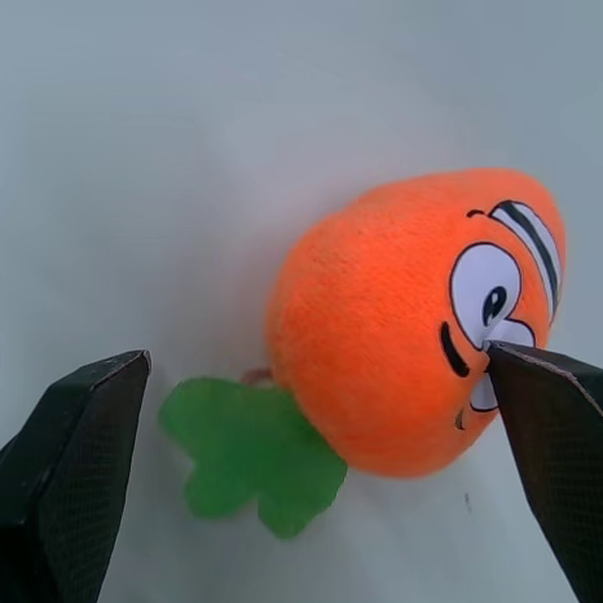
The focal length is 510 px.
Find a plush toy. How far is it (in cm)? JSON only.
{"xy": [438, 265], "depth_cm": 9.8}
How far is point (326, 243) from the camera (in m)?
0.102
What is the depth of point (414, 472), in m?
0.104
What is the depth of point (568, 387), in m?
0.073
